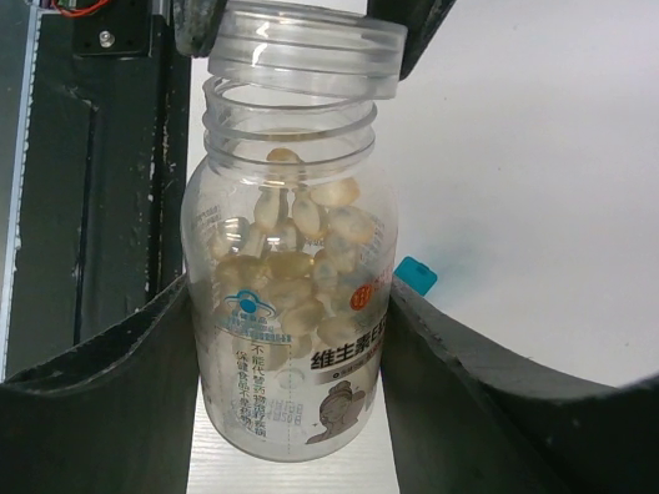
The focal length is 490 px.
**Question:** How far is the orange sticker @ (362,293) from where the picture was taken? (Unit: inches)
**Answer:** ~4 inches

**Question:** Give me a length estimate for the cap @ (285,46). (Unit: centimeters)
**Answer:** ~4 centimeters

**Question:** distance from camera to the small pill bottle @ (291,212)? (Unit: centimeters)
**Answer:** ~10 centimeters

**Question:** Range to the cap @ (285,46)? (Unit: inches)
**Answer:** ~3 inches

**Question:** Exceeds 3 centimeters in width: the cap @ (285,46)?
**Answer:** no

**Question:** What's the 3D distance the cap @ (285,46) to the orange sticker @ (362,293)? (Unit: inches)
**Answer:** ~2 inches

